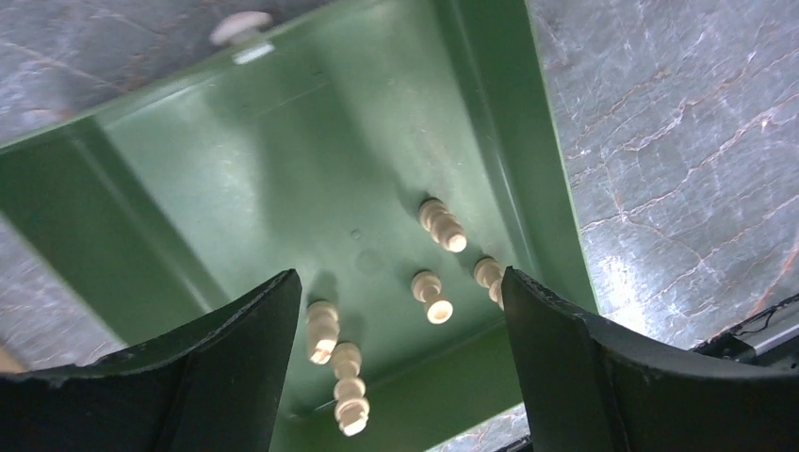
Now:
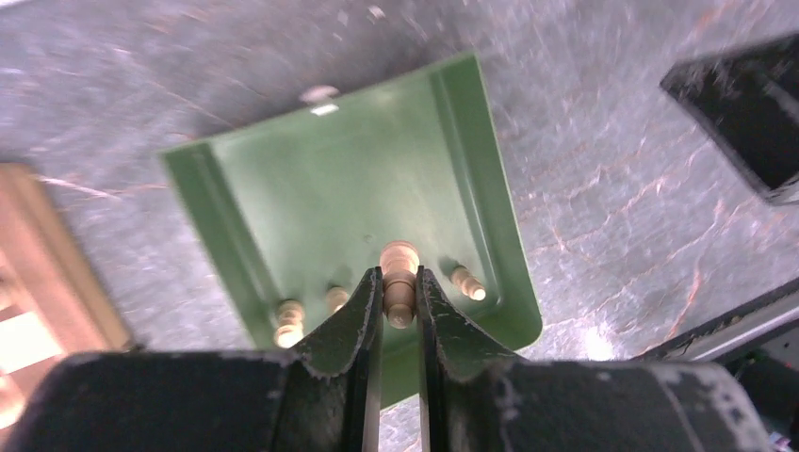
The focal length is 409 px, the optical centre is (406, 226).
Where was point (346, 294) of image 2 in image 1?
[333, 312]
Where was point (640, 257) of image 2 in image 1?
[727, 220]
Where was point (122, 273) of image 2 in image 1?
[13, 314]
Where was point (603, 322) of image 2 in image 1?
[671, 305]
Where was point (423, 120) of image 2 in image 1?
[421, 51]
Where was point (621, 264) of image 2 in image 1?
[701, 232]
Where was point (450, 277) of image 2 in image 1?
[474, 273]
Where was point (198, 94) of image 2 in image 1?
[56, 42]
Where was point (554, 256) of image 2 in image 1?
[612, 231]
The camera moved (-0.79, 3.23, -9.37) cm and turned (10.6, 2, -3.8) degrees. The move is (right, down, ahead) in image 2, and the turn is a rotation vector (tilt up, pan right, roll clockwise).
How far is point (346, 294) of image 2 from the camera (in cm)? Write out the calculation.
Same point in image 1: (333, 312)
Lens distortion: small
Corrected for the turn = (333, 312) rotated by (-10.6, -2, 3.8) degrees = (305, 390)
Shift in y = 390 − 294 = 96 px
Pixels from centre = 390 − 226 = 164 px
Depth = (focal length × move down − pixels from centre × move ahead) ÷ shift = (409 × 3.23 − 164 × (-9.37)) ÷ 96 = (1321.07 − (-1536.68)) ÷ 96 = 2857.75 ÷ 96 = 29.8 cm
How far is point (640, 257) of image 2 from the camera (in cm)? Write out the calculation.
Same point in image 1: (727, 220)
Lens distortion: small
Corrected for the turn = (727, 220) rotated by (-10.6, -2, 3.8) degrees = (708, 316)
Shift in x = 708 − 640 = 68 px
Pixels from centre = 708 − 406 = 302 px
Depth = (focal length × move right − pixels from centre × move ahead) ÷ shift = (409 × (-0.79) − 302 × (-9.37)) ÷ 68 = (-323.11 − (-2829.74)) ÷ 68 = 2506.63 ÷ 68 = 36.9 cm
